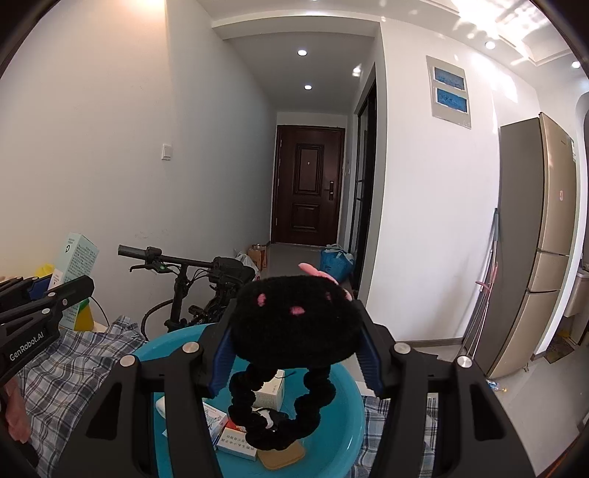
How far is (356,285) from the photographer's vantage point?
244.7 cm

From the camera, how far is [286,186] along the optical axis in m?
3.994

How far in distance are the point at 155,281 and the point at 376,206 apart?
1460 mm

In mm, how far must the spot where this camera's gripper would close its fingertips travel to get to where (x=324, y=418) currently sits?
251

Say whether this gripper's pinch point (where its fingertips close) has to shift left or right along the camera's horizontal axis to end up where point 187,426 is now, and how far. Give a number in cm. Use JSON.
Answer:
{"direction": "left", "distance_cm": 2.8}

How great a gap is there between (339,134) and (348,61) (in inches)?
77.25

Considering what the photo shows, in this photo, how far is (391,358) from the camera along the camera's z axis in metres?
0.069

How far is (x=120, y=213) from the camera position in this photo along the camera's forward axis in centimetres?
82.7

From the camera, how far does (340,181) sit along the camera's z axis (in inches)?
150.51

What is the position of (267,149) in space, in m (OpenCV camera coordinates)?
(-0.412, -1.527, 3.341)

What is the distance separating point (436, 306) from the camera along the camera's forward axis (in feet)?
4.496

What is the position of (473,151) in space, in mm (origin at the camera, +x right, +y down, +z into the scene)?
(1203, -633, 1054)

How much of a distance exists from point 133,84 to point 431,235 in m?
1.887

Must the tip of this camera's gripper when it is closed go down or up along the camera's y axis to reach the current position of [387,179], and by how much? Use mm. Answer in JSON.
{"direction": "up", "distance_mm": 426}

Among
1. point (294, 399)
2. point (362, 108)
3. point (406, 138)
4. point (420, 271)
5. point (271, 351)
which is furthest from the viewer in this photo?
point (362, 108)

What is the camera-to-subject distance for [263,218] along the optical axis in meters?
3.610

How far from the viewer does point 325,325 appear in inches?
3.35

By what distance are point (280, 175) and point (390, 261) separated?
3.072 meters

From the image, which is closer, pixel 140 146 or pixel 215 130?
pixel 140 146

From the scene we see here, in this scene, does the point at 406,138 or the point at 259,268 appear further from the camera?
the point at 259,268

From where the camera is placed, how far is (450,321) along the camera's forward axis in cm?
138.1

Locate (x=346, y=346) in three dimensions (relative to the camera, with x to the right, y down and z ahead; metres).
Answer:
(0.021, 0.040, 0.083)

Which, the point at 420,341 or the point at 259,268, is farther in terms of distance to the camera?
the point at 259,268

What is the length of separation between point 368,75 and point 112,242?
2.283 meters

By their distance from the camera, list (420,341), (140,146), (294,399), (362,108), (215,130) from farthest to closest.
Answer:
(362,108), (215,130), (420,341), (140,146), (294,399)

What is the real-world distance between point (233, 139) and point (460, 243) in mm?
2158

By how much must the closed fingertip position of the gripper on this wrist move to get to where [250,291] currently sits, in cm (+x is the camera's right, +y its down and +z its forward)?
(-2.1, -1.6, -2.7)
